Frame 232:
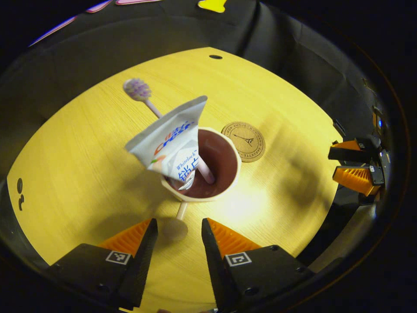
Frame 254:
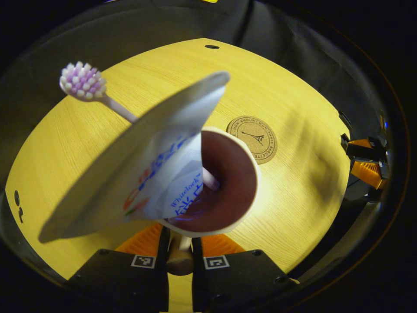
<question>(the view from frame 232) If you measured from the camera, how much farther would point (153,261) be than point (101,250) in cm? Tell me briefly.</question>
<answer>About 9.0 cm further away.</answer>
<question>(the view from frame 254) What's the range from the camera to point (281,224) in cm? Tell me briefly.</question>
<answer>Looks like 17.1 cm.</answer>
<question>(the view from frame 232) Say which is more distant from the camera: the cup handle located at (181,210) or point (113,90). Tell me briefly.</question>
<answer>Point (113,90).</answer>
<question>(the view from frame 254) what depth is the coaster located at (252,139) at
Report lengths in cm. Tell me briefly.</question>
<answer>About 21.3 cm.</answer>
